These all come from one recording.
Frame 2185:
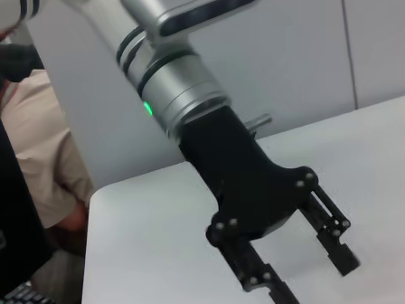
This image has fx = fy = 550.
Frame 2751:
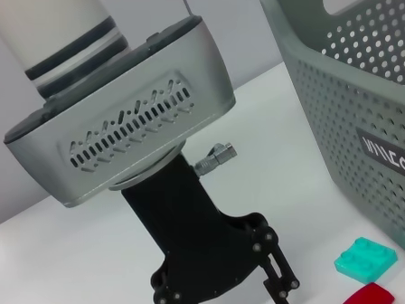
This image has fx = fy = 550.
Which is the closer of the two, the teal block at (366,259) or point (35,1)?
Point (35,1).
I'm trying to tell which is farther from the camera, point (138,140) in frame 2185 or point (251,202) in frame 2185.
Point (138,140) in frame 2185.
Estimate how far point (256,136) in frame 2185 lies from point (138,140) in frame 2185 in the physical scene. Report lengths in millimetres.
~162 mm.
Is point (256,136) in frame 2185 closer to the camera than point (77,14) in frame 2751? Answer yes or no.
No.
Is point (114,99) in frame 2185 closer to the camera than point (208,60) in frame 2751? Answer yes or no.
No.
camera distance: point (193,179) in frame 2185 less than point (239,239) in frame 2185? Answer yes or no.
No.
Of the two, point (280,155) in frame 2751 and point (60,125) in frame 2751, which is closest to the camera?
Point (60,125) in frame 2751.
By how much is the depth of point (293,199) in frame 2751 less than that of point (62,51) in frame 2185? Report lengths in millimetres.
178 mm.
